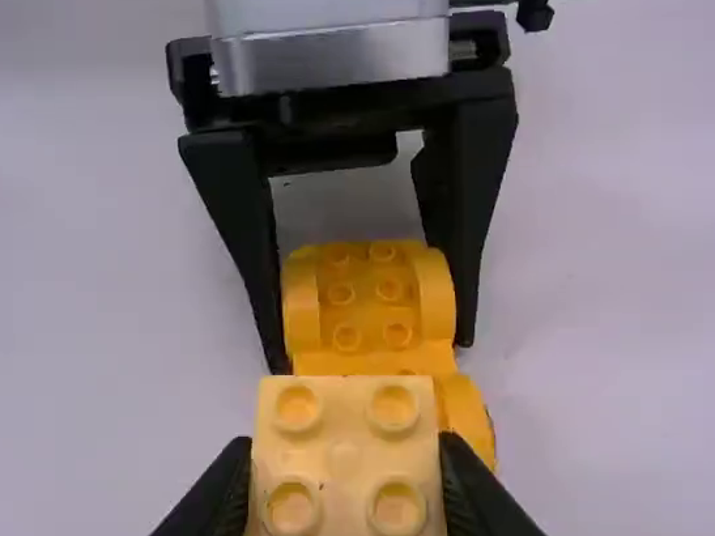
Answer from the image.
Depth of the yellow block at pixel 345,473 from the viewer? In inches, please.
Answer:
3.3
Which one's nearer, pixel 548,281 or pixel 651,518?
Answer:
pixel 651,518
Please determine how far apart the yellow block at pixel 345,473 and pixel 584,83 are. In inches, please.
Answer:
10.5
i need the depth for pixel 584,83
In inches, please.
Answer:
10.9
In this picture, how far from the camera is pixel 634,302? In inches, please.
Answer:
8.0
